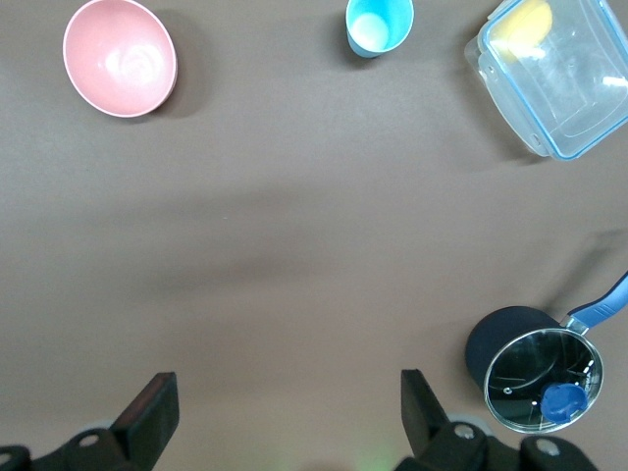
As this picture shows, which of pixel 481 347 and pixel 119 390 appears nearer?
pixel 481 347

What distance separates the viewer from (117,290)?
0.585 metres

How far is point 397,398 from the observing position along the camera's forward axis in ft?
2.099

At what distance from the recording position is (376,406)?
64.3cm

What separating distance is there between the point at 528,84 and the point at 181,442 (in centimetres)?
76.5

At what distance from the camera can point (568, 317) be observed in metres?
0.537

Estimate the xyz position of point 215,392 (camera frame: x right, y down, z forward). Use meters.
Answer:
(-0.169, 0.261, 0.631)

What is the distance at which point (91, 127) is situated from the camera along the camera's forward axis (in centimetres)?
52.7

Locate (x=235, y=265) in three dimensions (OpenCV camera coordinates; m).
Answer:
(-0.122, 0.043, 0.578)

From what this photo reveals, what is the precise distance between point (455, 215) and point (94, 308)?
0.575m

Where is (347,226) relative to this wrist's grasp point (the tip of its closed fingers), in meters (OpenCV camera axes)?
(0.058, -0.076, 0.403)

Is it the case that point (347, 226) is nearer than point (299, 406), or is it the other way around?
point (347, 226)

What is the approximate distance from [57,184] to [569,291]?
79.6 centimetres

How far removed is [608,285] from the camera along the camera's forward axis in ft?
1.958

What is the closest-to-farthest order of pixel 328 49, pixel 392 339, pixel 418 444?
pixel 418 444 < pixel 328 49 < pixel 392 339

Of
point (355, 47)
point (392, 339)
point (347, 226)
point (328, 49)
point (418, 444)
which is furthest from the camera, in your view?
point (392, 339)

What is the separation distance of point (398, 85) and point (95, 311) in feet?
1.866

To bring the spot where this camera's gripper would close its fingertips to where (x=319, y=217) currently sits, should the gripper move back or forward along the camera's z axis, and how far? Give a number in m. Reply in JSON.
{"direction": "forward", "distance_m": 0.399}

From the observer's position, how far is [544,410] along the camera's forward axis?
49.9 cm

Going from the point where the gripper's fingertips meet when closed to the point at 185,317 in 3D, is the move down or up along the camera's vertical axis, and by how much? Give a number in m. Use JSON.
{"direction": "down", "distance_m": 0.067}

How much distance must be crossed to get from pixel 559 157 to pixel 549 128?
4.3 cm

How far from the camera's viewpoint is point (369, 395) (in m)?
0.637

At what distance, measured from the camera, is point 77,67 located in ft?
1.546

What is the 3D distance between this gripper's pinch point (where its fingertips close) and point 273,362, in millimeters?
482

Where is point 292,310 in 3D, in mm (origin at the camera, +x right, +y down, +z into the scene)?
(-37, 116, 598)

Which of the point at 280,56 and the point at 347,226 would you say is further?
the point at 347,226

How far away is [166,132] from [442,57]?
0.394m
